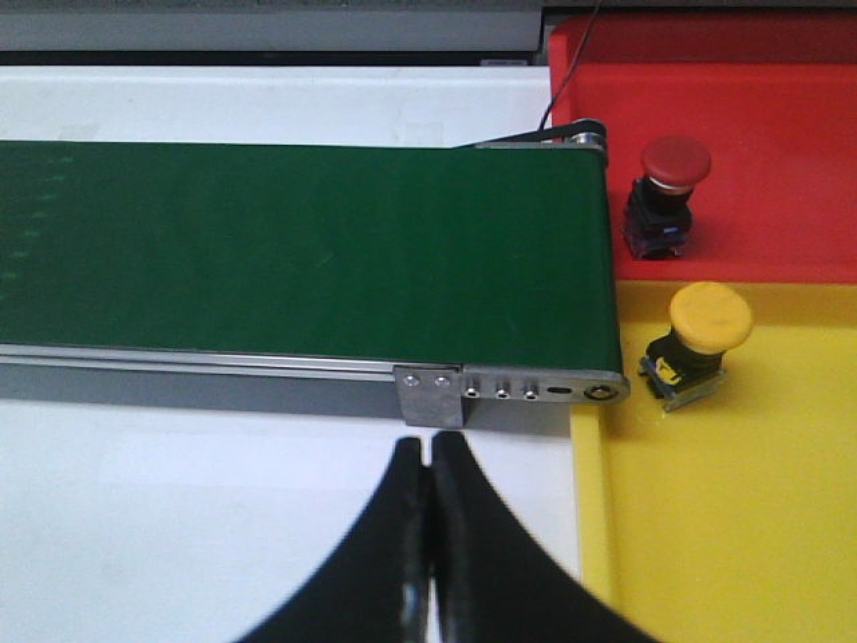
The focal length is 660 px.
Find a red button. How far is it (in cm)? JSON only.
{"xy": [676, 161], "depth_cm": 37.4}
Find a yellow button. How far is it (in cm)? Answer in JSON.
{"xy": [710, 315], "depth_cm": 31.7}
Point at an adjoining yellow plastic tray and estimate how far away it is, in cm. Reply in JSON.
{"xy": [718, 508], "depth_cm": 34.1}
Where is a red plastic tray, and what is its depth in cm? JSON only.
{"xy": [759, 83], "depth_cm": 51.7}
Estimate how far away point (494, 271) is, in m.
0.349
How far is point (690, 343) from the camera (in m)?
0.318
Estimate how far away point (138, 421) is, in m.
0.391
